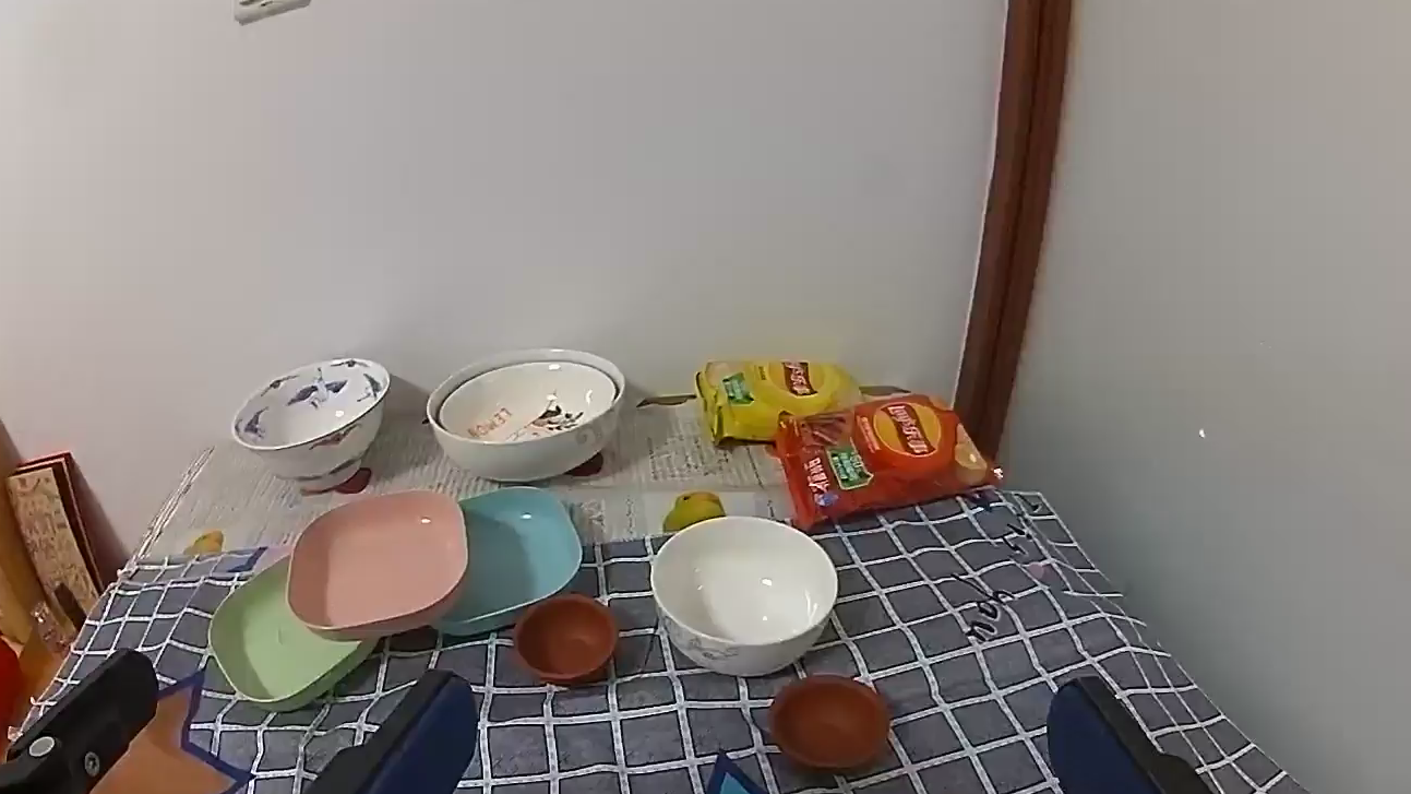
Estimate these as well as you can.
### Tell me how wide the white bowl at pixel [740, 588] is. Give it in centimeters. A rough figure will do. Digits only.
12

